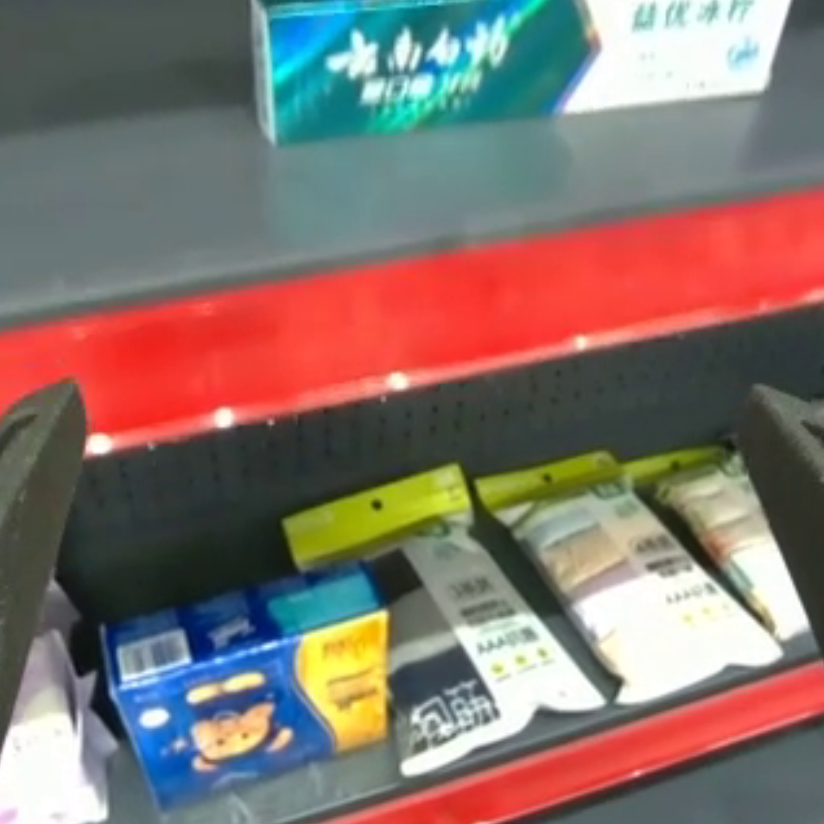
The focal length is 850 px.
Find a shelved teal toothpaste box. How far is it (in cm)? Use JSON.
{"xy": [421, 47], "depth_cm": 31.7}
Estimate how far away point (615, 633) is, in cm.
63.0
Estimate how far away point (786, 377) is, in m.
0.86
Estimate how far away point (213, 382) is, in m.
0.26
